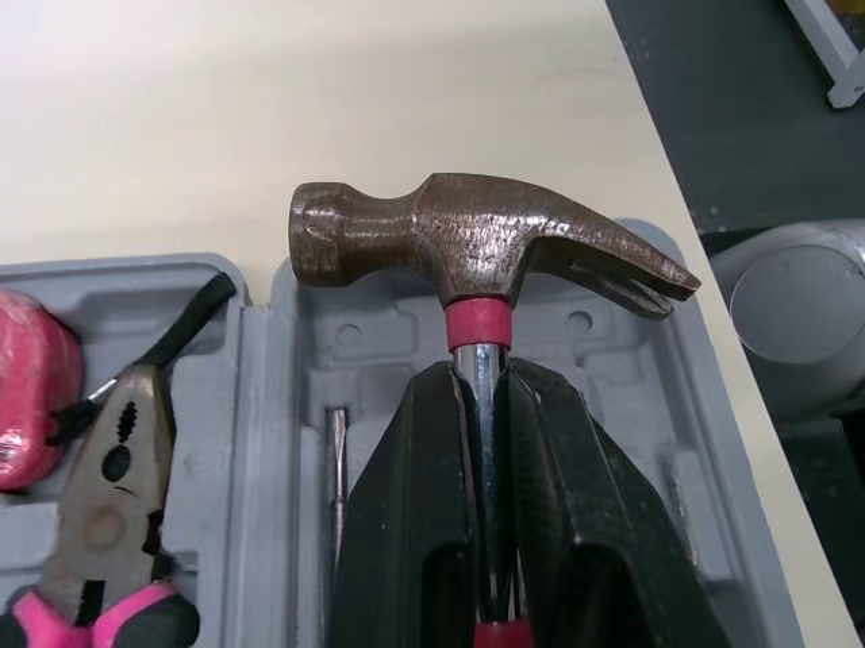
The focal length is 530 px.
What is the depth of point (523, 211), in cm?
10.0
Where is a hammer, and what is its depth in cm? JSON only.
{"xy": [485, 236], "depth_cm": 9.9}
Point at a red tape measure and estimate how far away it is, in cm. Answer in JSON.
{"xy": [27, 385], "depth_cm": 14.3}
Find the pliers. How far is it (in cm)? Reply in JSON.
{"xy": [115, 498], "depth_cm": 13.5}
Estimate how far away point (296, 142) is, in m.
0.198
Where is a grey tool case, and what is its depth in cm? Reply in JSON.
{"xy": [365, 336], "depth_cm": 15.7}
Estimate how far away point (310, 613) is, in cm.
12.1
